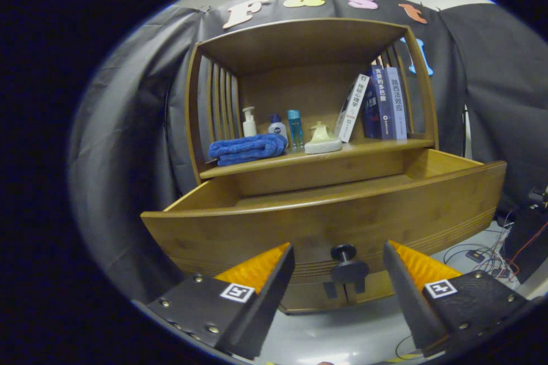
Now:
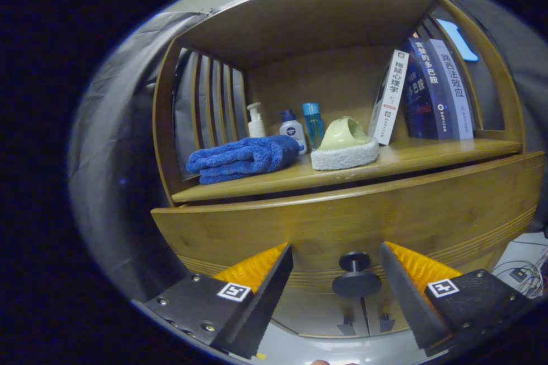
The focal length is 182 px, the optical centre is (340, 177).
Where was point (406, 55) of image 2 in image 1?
[367, 78]
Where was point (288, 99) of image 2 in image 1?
[272, 103]
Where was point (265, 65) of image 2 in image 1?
[256, 73]
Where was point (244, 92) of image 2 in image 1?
[238, 95]
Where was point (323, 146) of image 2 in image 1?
[312, 141]
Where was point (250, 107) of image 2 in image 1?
[245, 110]
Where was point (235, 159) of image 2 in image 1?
[252, 147]
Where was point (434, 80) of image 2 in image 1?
[383, 99]
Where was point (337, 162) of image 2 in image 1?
[321, 149]
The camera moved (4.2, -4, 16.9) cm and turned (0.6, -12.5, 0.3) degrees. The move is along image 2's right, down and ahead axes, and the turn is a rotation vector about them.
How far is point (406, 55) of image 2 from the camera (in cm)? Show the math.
Match in image 1: (367, 78)
Lens distortion: too large to triangulate
Estimated depth ~ 29.4 cm
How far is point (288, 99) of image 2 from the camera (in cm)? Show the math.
Match in image 1: (272, 103)
Lens distortion: too large to triangulate
Estimated depth ~ 49.8 cm
